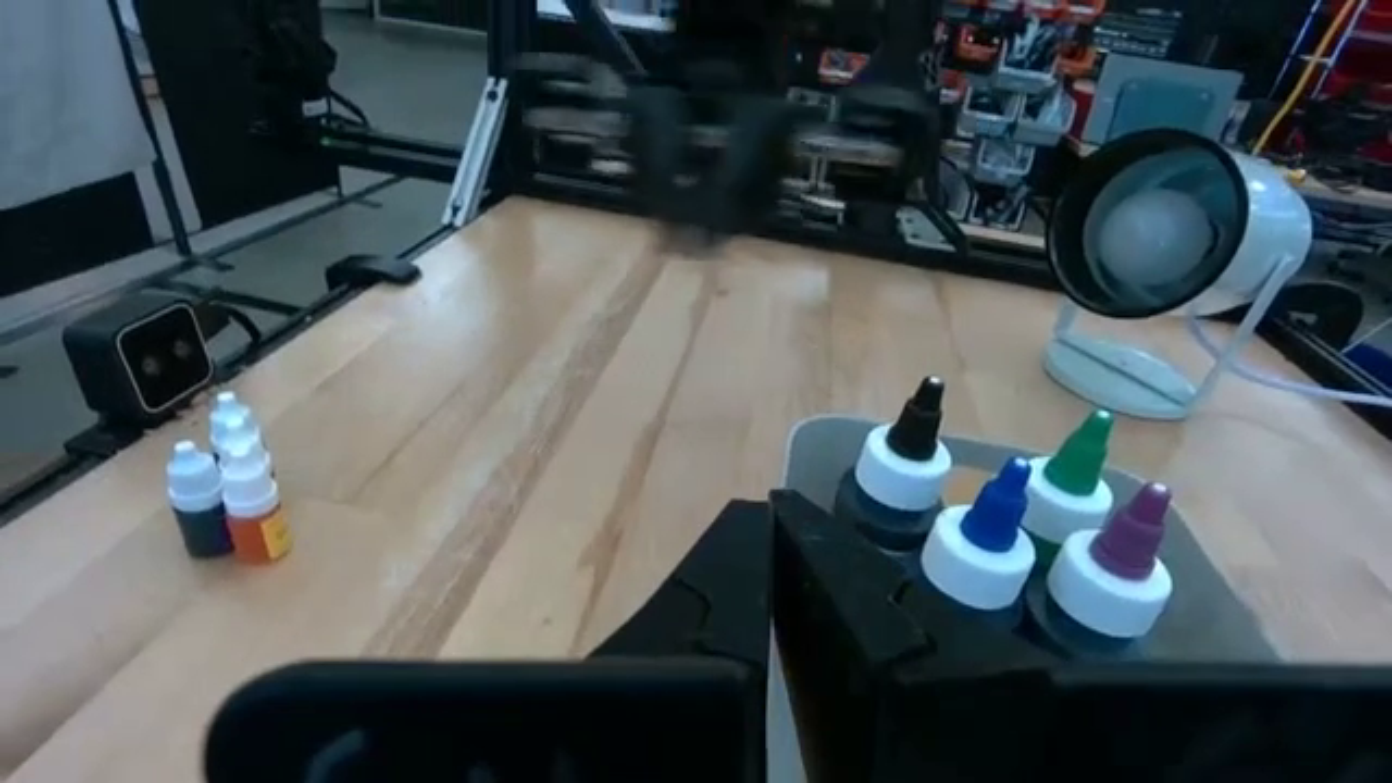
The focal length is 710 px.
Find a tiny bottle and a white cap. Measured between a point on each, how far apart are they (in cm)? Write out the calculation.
Tiny bottle: pixel (257, 529), depth ≈ 26.7 cm
White cap: pixel (190, 470), depth ≈ 25.6 cm
Difference across the image ≈ 3.0 cm
Depth difference = 26.7 − 25.6 = 1.1 cm
Distance = √(difference across the image² + depth difference²) = √(3.0² + 1.1²) = 3.2 cm
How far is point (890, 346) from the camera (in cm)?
51.6
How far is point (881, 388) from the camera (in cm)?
46.2
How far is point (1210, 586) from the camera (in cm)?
21.4
